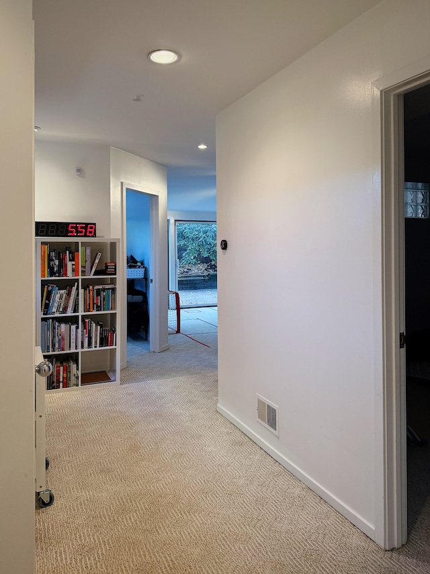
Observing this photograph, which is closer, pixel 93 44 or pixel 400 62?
pixel 400 62

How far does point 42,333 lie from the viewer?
415 centimetres

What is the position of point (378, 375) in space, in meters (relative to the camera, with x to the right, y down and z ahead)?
(0.75, 0.40, 1.97)

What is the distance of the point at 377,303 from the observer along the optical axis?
77.6 inches

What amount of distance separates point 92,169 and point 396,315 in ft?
12.4

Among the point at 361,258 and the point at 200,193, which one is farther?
the point at 200,193

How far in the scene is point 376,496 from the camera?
1996 mm

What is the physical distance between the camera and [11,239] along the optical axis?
1240 mm

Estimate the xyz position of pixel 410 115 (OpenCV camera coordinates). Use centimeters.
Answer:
(161, -142, 357)

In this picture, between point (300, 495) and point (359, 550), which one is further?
point (300, 495)

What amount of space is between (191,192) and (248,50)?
5.85 m

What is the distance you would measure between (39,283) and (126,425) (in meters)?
1.68

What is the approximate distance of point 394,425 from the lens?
6.44 ft

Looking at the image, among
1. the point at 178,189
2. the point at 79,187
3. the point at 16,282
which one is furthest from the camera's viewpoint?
the point at 178,189

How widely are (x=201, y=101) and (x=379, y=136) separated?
1.73 meters

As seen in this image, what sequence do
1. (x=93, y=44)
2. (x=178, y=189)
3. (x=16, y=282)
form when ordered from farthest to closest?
1. (x=178, y=189)
2. (x=93, y=44)
3. (x=16, y=282)

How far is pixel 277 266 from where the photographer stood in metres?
2.79

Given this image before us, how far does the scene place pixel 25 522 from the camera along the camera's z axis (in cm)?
127

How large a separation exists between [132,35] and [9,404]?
6.43 ft

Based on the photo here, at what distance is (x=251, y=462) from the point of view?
9.16ft

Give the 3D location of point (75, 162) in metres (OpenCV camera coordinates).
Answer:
(-1.50, -1.34, 4.64)

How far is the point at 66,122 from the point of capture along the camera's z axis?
3.84 metres

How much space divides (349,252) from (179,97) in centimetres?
185
